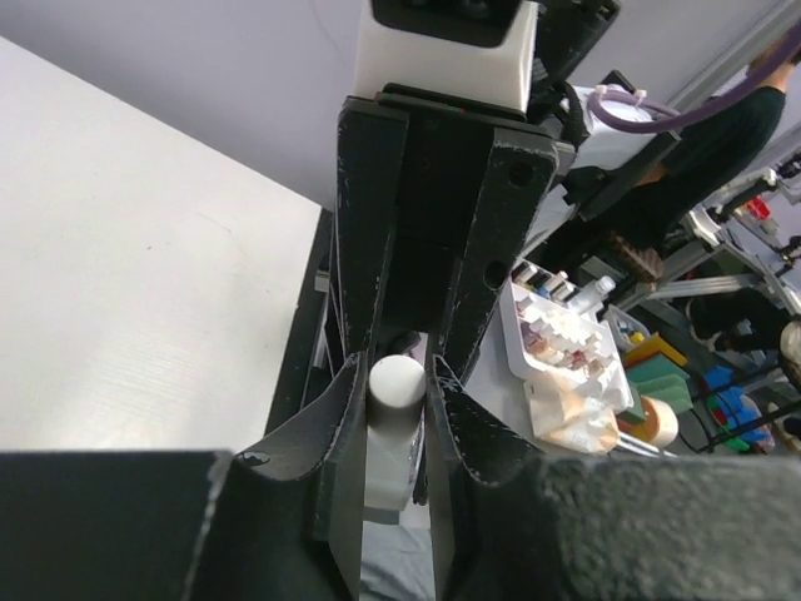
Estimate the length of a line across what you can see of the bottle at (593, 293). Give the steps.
Actual size ≈ 8.8 cm
Edge pixels: (576, 310), (609, 278)
Apparent size = √((609 − 576)² + (310 − 278)²) = 46 px
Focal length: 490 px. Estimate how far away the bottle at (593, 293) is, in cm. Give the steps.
Depth = focal length × actual size ÷ apparent size = 490 × 8.8 ÷ 46 = 93.7 cm
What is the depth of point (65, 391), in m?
0.425
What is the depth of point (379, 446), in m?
0.143
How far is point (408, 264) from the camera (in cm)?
19.3
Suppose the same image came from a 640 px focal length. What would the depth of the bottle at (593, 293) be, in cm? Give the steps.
Depth = focal length × actual size ÷ apparent size = 640 × 8.8 ÷ 46 = 122.4 cm
